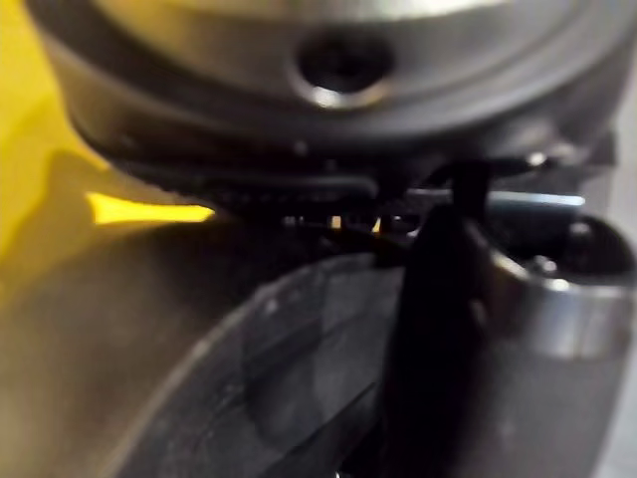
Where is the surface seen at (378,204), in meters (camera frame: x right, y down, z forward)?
(0.011, -0.012, 0.071)

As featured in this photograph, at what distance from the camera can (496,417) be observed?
4.4cm

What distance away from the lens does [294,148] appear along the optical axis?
0.160 ft

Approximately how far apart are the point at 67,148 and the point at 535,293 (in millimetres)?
103

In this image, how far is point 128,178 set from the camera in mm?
73

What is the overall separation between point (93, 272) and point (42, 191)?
0.022 metres

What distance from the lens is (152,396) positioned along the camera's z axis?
6.0cm

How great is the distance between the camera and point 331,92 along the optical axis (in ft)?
0.147

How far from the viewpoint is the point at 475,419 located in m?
0.046

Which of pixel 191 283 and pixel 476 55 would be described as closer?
pixel 476 55

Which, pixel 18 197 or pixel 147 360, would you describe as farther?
pixel 18 197

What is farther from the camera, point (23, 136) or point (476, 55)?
point (23, 136)

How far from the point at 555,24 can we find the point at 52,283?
0.374ft

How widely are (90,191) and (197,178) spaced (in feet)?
0.120

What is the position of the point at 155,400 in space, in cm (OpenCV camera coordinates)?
(-3.6, 2.9, 6.1)

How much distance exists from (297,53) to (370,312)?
5.6 centimetres

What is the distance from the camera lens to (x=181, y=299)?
0.071m

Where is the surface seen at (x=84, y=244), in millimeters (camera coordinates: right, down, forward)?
(-64, -3, 77)

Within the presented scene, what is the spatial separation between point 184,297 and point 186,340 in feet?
0.034

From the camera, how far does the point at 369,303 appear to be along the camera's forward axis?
7.4 centimetres

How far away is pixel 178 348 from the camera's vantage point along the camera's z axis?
0.217 ft
